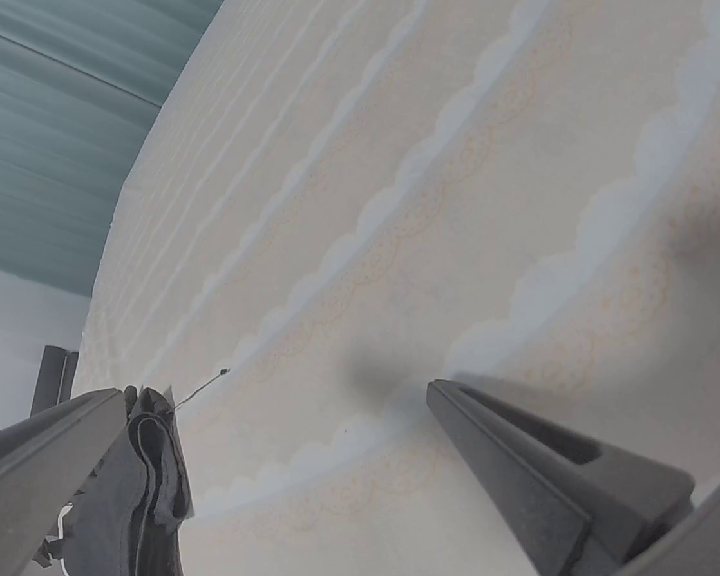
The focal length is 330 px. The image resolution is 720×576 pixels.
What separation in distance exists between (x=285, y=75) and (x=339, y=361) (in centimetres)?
25.3

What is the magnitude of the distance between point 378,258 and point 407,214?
2.3 cm

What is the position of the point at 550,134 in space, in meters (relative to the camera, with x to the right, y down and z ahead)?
(0.069, -0.049, 0.106)

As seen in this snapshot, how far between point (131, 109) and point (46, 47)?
20.64 inches

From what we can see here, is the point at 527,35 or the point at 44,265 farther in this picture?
the point at 44,265

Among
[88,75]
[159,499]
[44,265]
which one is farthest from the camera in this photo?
[44,265]

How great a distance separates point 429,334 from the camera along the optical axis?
124 millimetres

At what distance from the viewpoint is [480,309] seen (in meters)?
0.11

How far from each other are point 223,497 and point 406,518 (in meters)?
0.12

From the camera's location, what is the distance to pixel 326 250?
6.71 inches

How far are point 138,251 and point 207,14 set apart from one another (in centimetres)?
127.7

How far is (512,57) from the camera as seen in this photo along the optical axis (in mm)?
117

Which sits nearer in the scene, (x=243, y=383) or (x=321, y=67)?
(x=243, y=383)

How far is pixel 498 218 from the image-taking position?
0.12m

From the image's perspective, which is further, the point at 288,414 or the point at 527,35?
the point at 288,414

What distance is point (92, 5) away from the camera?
769 millimetres

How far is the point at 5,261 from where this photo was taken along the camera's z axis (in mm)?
1440

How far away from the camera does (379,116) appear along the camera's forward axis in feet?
0.54

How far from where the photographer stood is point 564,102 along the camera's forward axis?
0.10 meters

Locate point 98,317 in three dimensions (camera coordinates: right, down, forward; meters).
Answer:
(-0.607, 0.097, 0.640)

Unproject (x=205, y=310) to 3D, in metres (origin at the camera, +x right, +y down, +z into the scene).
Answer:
(-0.120, 0.021, 0.246)

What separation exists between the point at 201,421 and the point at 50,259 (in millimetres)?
2386

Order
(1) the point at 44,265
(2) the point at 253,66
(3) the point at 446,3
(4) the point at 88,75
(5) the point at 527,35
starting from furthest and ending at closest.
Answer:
1. (1) the point at 44,265
2. (4) the point at 88,75
3. (2) the point at 253,66
4. (3) the point at 446,3
5. (5) the point at 527,35
